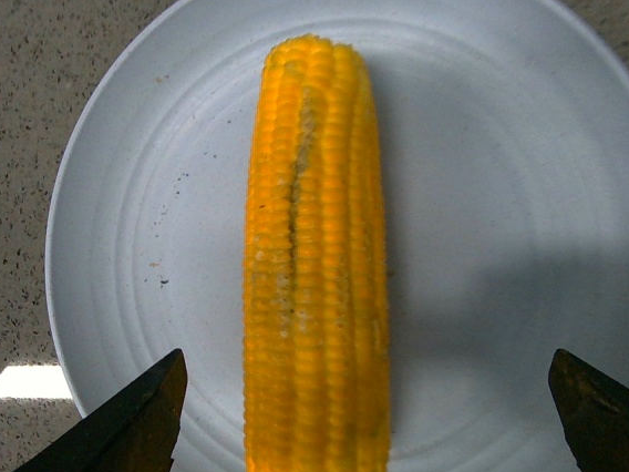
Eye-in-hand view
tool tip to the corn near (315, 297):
0.031 m
